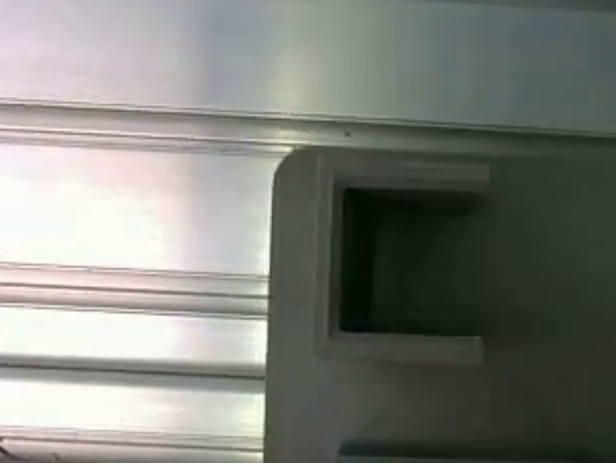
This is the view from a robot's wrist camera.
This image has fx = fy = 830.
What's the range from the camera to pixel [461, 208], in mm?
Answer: 189 millimetres
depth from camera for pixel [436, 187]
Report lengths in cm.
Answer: 16 centimetres
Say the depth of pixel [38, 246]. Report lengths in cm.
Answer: 21 centimetres
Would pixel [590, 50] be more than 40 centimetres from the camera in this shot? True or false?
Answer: False
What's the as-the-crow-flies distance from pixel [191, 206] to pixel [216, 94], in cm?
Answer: 3 centimetres
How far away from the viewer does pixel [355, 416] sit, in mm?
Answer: 192 millimetres
